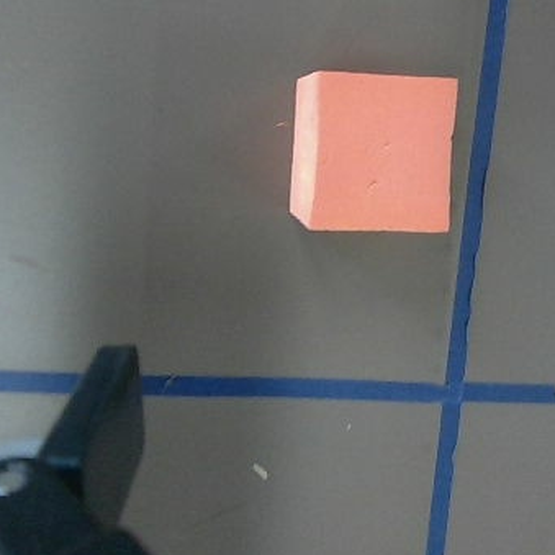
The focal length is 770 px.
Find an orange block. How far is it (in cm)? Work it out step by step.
Pixel: (374, 133)
Edges: (369, 229), (377, 76)
Span in pixels = √((377 - 369)² + (229 - 76)²) = 153 px
Actual span ≈ 6.1 cm
Distance from the camera = focal length · actual span / span in pixels = 770 · 6.1 / 153 = 30.7 cm
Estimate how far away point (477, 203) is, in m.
0.38
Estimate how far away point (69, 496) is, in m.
0.10
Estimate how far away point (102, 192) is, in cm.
34.9
